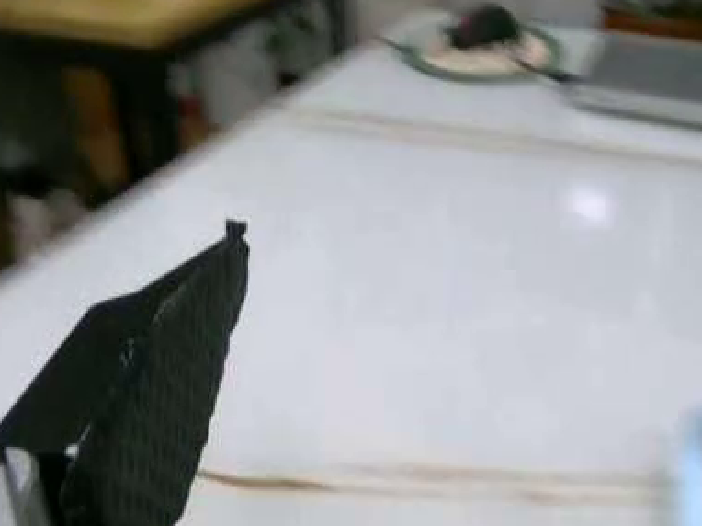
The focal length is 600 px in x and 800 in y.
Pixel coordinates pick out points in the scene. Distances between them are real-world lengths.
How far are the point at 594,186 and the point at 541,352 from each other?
0.579 ft

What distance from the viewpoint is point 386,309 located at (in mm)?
380

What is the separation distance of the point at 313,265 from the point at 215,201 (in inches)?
4.95

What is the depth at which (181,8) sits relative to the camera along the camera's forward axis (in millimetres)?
1189

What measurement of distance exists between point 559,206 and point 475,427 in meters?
0.20

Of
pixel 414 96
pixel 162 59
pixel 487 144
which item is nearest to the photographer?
pixel 487 144

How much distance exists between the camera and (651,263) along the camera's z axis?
0.38 metres

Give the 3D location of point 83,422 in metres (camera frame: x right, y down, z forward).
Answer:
(-0.033, 0.015, 0.080)

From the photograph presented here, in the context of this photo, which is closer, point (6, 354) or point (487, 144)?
point (6, 354)

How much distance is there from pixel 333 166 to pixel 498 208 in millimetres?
159

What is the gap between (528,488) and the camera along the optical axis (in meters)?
0.27

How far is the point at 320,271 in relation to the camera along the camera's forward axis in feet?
1.38

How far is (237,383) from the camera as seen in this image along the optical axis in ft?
1.14

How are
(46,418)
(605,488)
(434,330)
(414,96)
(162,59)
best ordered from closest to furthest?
1. (46,418)
2. (605,488)
3. (434,330)
4. (414,96)
5. (162,59)

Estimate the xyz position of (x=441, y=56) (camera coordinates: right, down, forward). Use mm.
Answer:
(115, -194, 736)

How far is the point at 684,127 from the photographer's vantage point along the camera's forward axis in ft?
1.73

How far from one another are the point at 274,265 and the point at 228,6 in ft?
3.15

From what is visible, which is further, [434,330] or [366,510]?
[434,330]

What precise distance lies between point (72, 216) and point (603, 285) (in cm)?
193.5

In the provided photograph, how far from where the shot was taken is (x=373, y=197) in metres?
0.49

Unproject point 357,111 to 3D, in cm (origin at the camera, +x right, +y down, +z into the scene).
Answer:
(0.9, -12.0, 63.4)

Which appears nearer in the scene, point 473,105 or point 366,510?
point 366,510

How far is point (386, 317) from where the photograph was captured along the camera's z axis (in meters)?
0.38
